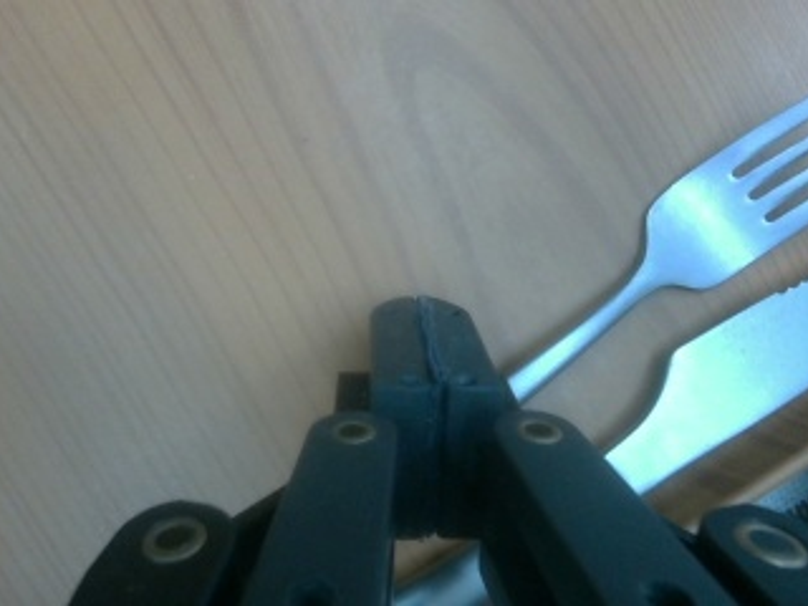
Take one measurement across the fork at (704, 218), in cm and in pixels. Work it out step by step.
Actual span ≈ 2.4 cm
Endpoints: (680, 180), (739, 271)
Apparent span = √((739 − 680)² + (271 − 180)²) = 108 px
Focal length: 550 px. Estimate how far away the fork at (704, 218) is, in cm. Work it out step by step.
Distance from the camera = focal length × actual span / apparent span = 550 × 2.4 / 108 = 12.2 cm
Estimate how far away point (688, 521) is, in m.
0.100
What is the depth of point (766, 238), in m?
0.120
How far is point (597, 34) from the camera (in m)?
0.122
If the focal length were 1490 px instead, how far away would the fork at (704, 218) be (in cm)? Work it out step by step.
Distance from the camera = focal length × actual span / apparent span = 1490 × 2.4 / 108 = 33.1 cm
